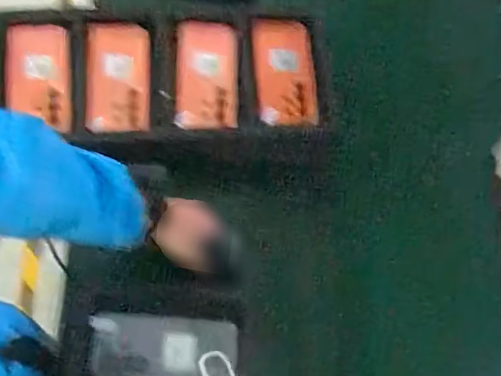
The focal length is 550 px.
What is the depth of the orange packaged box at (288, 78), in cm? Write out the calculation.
Endpoints: (278, 19), (289, 125)
Real span ≈ 15.9 cm
Span in pixels = √((289 − 278)² + (125 − 19)²) = 107 px
Distance = focal length × real span ÷ span in pixels = 550 × 15.9 ÷ 107 = 81.7 cm
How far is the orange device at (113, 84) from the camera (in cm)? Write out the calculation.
Endpoints: (118, 22), (118, 132)
Real span ≈ 15.4 cm
Span in pixels = 132 − 22 = 110 px
Distance = focal length × real span ÷ span in pixels = 550 × 15.4 ÷ 110 = 77.0 cm
